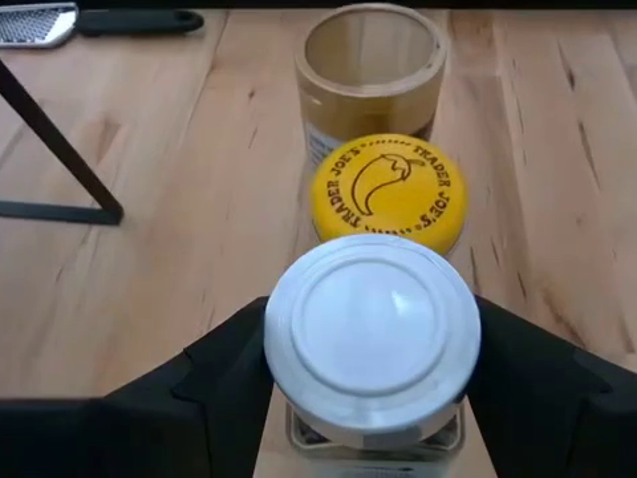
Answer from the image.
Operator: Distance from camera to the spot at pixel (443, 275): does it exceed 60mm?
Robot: Yes
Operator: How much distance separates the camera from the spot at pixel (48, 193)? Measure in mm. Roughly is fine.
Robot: 290
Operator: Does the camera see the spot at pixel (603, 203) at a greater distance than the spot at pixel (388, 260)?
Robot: Yes
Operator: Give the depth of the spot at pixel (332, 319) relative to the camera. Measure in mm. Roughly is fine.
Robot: 88
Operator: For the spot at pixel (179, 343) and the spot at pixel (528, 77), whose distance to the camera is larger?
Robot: spot at pixel (528, 77)
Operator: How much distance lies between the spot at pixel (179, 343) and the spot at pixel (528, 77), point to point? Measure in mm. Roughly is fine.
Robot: 306
